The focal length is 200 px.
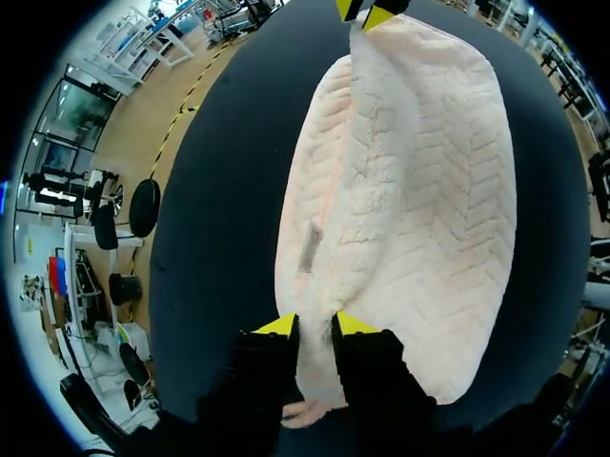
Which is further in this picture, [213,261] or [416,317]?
[213,261]

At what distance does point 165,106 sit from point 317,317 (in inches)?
88.29

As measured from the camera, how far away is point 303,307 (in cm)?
12.0

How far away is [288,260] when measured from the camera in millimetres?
133

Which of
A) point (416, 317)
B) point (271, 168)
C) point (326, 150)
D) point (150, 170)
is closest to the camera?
point (416, 317)

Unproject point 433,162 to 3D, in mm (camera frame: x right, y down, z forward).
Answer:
(87, -54, 121)

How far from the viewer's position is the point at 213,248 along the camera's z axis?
17.8 centimetres

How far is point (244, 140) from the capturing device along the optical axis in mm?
180

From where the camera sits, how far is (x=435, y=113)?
0.121m

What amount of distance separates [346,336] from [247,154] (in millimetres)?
175

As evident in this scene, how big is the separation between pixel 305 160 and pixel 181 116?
5.674ft

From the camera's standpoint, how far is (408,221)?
4.84 inches

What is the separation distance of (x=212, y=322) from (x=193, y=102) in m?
1.759

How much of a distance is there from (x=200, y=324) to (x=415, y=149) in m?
0.256

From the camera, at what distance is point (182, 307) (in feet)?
0.601

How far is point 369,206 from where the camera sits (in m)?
0.118

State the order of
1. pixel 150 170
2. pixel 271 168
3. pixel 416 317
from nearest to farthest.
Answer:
1. pixel 416 317
2. pixel 271 168
3. pixel 150 170

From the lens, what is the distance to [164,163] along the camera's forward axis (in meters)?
1.138

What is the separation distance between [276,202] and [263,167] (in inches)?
1.47

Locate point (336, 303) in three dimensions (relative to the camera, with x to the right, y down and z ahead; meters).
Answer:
(0.014, 0.040, 0.115)

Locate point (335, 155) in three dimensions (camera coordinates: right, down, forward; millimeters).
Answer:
(15, -56, 132)

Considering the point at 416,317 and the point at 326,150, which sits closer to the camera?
the point at 416,317

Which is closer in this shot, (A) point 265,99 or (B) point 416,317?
(B) point 416,317
